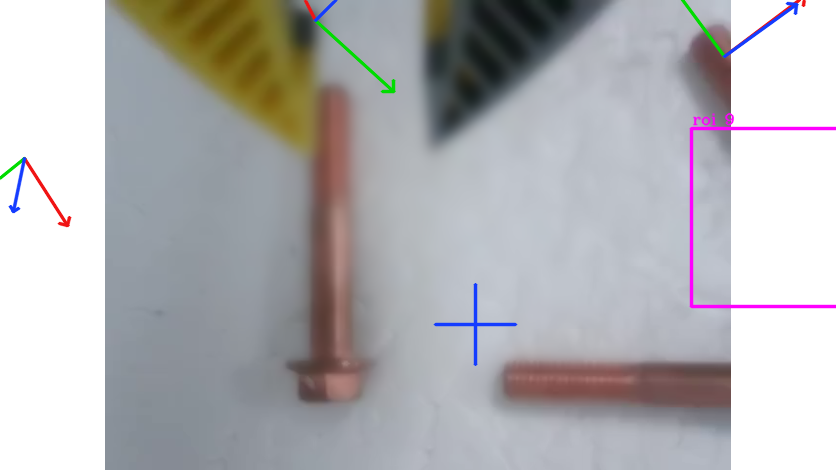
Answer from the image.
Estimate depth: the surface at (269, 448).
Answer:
0.20 m.
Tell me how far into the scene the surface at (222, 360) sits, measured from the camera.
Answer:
0.20 m.
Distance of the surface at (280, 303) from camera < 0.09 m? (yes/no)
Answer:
No.
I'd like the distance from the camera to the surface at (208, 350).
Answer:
0.20 m.
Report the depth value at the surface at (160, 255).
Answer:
0.20 m.
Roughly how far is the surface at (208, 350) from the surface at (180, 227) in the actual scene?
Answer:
0.06 m.
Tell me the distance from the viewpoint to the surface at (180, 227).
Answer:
0.20 m.
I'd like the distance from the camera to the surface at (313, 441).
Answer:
0.20 m.
